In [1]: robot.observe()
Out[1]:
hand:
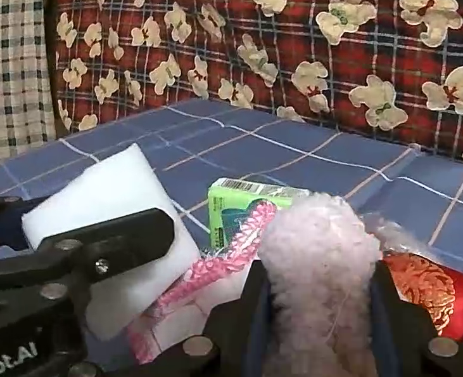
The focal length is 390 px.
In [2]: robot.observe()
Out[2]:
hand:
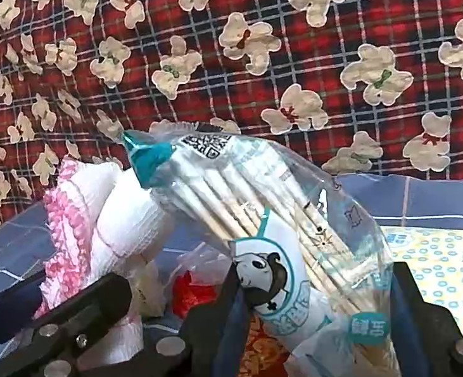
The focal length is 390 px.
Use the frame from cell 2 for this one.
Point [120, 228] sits 14.4 cm from the camera.
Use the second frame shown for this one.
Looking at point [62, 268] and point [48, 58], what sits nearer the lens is point [62, 268].
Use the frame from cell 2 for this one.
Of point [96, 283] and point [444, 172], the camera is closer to point [96, 283].
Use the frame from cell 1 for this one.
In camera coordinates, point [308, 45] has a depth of 46.3 cm.
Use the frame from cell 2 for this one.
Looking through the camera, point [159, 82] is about 48.5 cm away.
